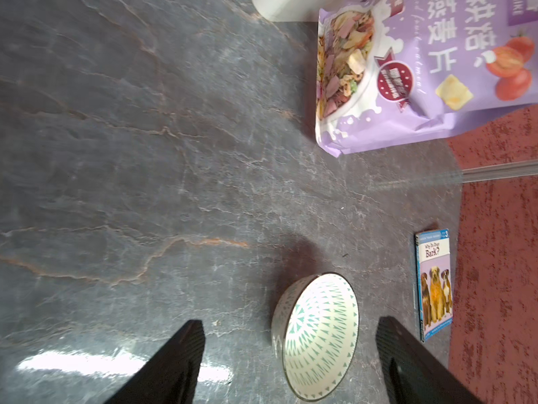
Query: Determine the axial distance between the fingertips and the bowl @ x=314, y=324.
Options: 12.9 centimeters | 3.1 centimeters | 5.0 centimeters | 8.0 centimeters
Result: 12.9 centimeters
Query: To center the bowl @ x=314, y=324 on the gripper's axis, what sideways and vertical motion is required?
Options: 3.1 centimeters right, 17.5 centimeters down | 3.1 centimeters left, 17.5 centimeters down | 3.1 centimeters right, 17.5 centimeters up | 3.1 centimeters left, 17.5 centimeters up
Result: 3.1 centimeters right, 17.5 centimeters down
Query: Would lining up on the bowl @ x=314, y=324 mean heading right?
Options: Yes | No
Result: Yes
